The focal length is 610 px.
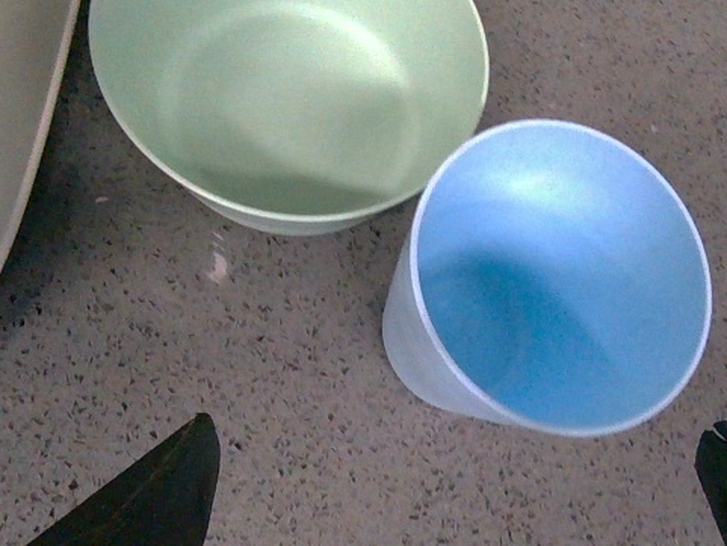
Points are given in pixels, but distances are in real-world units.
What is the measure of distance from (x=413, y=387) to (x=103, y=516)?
0.420 ft

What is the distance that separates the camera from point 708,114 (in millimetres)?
272

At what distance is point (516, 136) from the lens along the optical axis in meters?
0.149

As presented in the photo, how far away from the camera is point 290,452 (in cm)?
19.3

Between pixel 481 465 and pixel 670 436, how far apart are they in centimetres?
7.7

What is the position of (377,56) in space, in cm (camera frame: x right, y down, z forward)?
(0.6, -8.3, 23.8)

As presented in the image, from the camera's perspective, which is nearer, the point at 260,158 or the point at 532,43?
the point at 260,158

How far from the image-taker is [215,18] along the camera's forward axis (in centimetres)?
22.2

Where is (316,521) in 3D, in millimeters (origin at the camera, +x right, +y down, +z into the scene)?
(-15, 79, 188)

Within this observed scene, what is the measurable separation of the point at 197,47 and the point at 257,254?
0.076 meters

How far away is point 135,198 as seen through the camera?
0.209 meters

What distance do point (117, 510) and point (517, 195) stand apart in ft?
0.439

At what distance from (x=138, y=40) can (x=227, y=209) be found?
6.5cm

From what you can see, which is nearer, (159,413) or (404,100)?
(159,413)

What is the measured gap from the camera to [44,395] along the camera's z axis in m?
0.185

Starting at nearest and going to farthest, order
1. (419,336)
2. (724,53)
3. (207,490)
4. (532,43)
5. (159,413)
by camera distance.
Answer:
(207,490)
(419,336)
(159,413)
(532,43)
(724,53)

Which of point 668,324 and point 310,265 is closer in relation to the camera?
point 668,324

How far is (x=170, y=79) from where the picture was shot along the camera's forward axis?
0.211m

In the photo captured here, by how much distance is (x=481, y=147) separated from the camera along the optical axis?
14.5 cm

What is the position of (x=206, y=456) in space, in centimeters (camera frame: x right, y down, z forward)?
(-2.5, 2.9, 9.5)

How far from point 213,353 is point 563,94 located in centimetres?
18.0

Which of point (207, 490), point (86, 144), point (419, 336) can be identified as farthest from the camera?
point (86, 144)

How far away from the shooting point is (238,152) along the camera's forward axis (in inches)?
8.51
